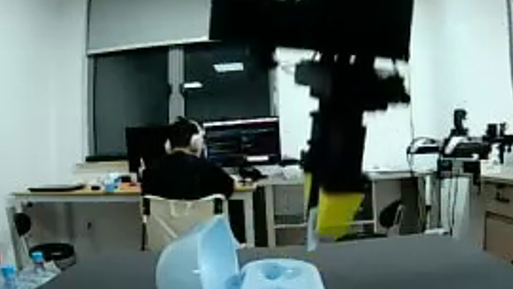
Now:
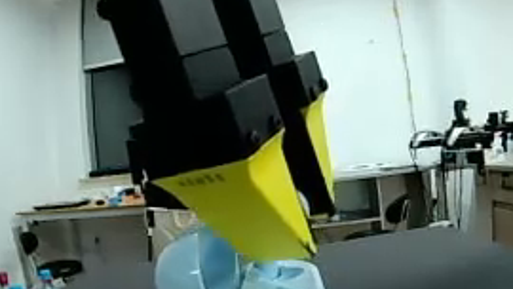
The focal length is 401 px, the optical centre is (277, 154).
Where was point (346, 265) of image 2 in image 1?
[343, 266]
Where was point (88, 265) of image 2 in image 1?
[79, 249]
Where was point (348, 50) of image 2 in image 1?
hidden
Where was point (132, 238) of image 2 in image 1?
[125, 225]
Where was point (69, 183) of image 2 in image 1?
[65, 167]
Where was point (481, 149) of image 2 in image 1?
[478, 159]
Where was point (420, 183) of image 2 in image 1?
[415, 189]
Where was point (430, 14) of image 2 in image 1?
[434, 23]
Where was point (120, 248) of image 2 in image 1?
[112, 233]
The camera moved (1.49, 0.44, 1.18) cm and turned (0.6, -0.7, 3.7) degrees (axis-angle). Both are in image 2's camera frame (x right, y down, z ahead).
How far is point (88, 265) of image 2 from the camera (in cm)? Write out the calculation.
Same point in image 1: (79, 249)
Lens distortion: too large to triangulate
Depth by eye ≈ 272.6 cm
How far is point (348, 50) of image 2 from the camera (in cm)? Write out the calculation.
Same point in image 1: hidden, so can't triangulate
Depth by eye ≈ 285.6 cm
